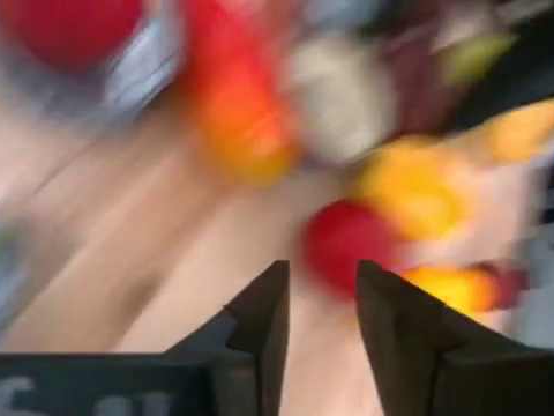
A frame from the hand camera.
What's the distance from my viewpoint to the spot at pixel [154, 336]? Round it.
8 inches.
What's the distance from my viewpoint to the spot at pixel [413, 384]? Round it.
3 inches.
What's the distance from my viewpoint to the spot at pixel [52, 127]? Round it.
7 inches.
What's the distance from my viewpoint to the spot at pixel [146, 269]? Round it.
8 inches.
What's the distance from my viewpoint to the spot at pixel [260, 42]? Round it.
8 inches.
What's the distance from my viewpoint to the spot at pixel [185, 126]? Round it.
9 inches.
